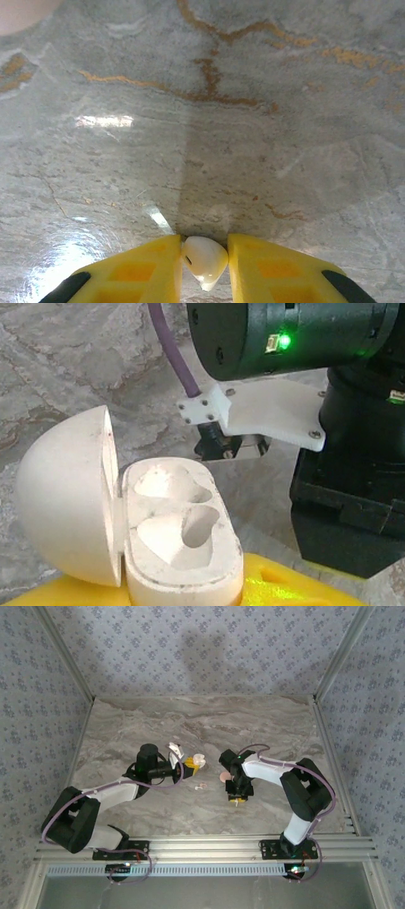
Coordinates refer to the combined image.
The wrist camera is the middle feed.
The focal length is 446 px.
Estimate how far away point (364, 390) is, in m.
0.197
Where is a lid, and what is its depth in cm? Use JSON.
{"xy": [71, 499], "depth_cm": 6.6}
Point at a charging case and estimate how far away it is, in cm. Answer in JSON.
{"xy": [181, 570], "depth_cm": 7.0}
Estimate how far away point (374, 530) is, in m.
0.204
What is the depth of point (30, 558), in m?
0.253
